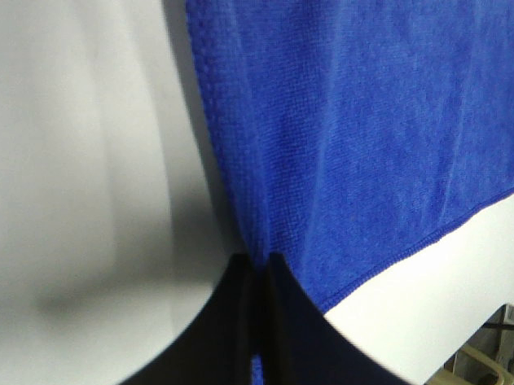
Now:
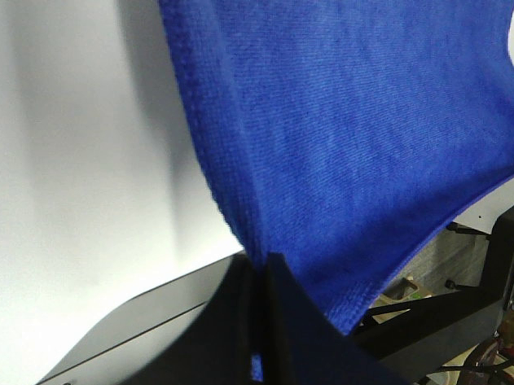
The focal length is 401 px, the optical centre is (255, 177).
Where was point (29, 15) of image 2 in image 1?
out of view
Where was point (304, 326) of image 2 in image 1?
on the gripper
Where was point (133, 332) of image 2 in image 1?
out of view
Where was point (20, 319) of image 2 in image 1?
out of view
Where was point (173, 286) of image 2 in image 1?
out of view
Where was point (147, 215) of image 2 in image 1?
out of view
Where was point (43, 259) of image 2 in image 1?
out of view
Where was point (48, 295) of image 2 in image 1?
out of view
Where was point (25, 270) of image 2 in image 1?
out of view
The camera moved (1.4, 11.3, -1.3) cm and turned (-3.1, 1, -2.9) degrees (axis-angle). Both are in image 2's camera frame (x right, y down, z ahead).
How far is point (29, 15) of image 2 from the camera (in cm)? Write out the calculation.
In image 1: out of view, so can't triangulate
Estimated depth ≈ 12.1 cm
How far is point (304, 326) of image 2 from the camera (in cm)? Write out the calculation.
In image 1: it moves with the camera, so can't triangulate
Estimated depth ≈ 7.9 cm
